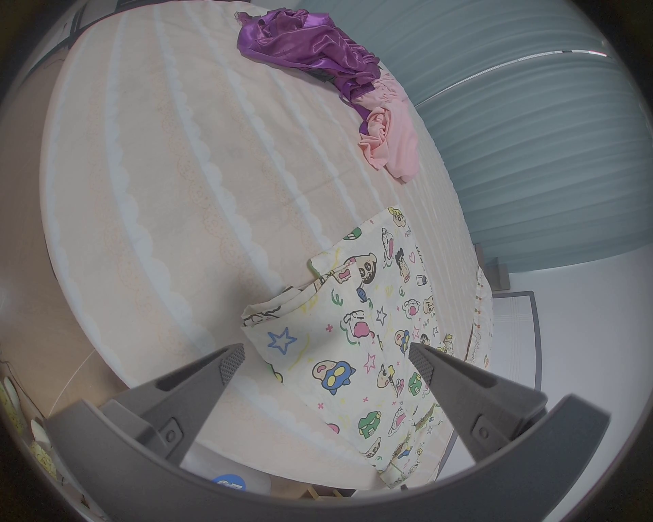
Which one is less deep in the scene, the surface at (327, 389) or the surface at (193, 182)? Reply in plain English. -> Of the surface at (327, 389) and the surface at (193, 182), the camera is closer to the surface at (193, 182).
farther from camera: the surface at (231, 198) than the surface at (349, 222)? -> no
Work out which of the surface at (413, 201) and the surface at (236, 315) is closer to the camera. Reply in plain English. -> Of the surface at (413, 201) and the surface at (236, 315), nearest the camera position is the surface at (236, 315).
Need depth of the surface at (362, 325) from the camera. Report lengths in metres. Reply in plain English. -> The scene depth at the surface at (362, 325) is 0.195 meters.
If you stretched a string from the surface at (413, 201) straight to the surface at (327, 389), how long would it be, in metres? Reply in plain English. -> The direct distance between the surface at (413, 201) and the surface at (327, 389) works out to 0.430 meters.
